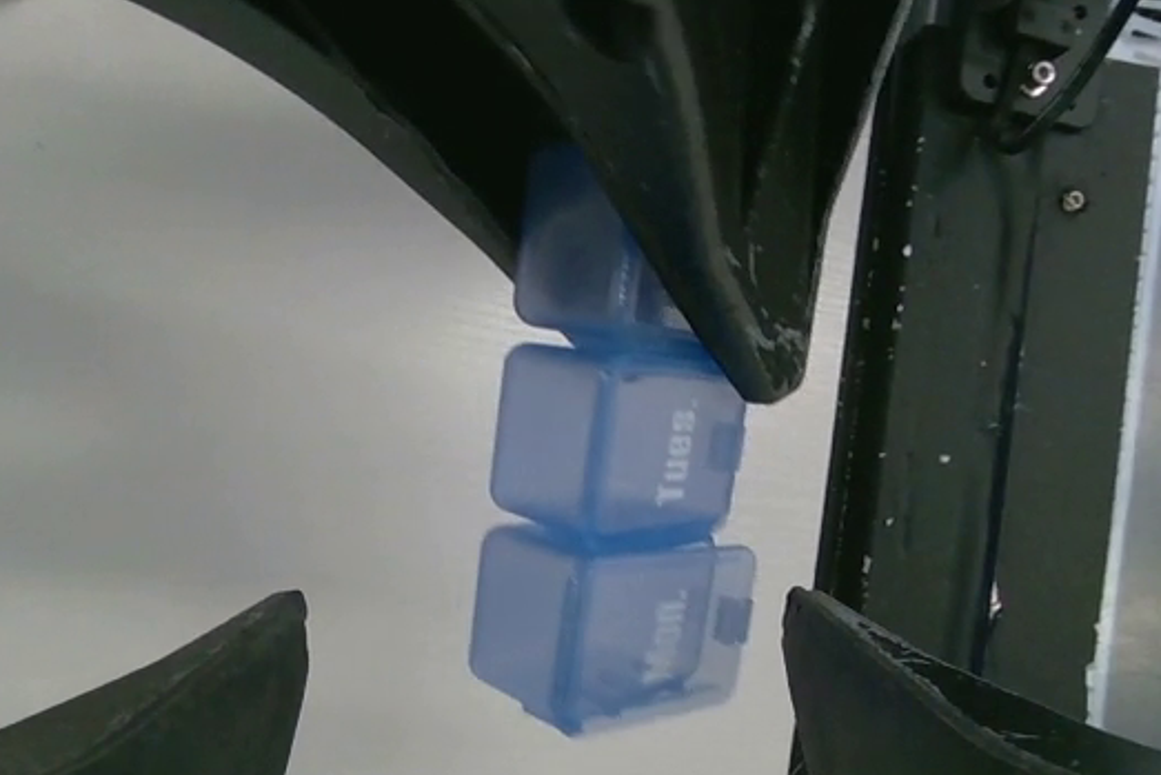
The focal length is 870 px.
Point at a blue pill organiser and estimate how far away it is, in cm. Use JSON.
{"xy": [604, 640], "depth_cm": 12.8}
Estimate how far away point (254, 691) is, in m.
0.12
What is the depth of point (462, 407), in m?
0.33
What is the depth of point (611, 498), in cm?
12.3
